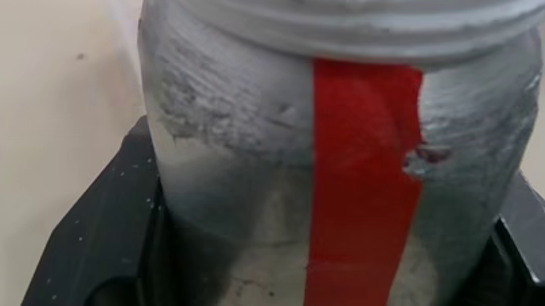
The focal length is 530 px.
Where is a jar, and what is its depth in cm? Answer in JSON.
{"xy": [336, 246], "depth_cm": 5.6}
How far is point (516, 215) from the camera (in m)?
0.07
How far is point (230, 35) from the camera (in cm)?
5.3
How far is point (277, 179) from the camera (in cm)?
5.4
